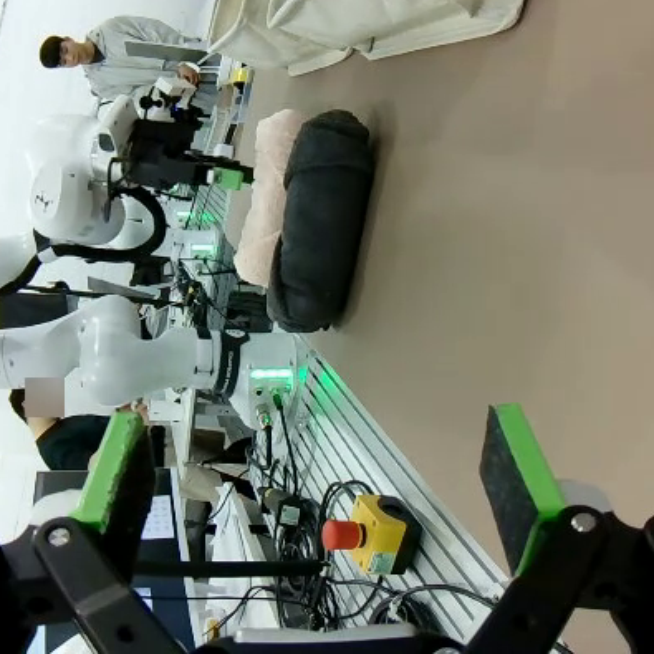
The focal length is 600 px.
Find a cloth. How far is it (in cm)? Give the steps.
Location: (277, 133)
Edge pixels: (245, 281), (284, 109)
Span in the image = √((284 - 245)² + (281 - 109)²) = 176 px
Actual span ≈ 21.4 cm
Distance from the camera = focal length · actual span / span in the image = 600 · 21.4 / 176 = 73.0 cm
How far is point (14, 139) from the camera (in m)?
4.31
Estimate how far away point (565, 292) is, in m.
0.31
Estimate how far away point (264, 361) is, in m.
1.10
